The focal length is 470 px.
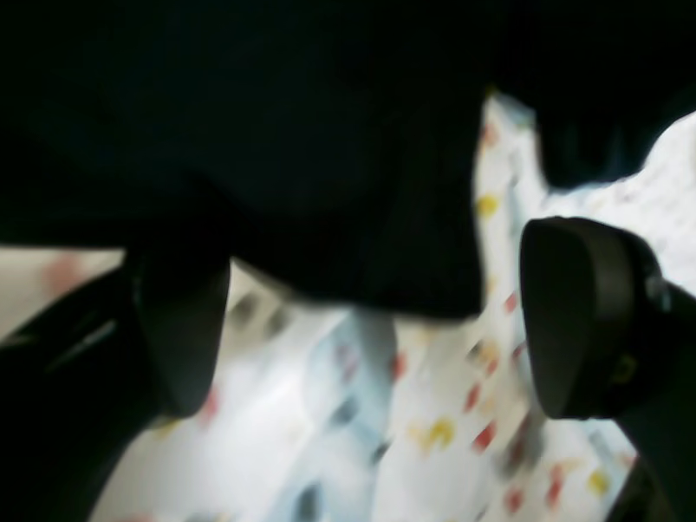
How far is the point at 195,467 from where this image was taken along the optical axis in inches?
4.04

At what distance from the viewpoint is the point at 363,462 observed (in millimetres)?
130

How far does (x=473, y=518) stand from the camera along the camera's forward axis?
0.16 m

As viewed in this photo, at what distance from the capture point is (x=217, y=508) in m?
0.10

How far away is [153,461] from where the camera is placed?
0.321ft

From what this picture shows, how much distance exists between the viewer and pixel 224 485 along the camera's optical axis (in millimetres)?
106

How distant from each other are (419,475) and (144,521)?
0.08 m

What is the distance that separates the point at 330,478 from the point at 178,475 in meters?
0.04

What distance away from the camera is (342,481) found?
0.12 metres

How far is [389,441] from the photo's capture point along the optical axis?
0.447 ft

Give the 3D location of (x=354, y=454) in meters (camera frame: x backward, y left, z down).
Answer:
(-0.129, -0.002, 0.053)

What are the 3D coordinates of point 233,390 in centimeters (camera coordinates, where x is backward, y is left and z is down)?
(-11.1, 2.6, 3.0)

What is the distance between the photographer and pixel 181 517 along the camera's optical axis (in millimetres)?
100

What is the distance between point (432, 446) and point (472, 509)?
32mm

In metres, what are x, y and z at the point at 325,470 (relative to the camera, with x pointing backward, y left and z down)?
(-0.122, 0.006, 0.055)
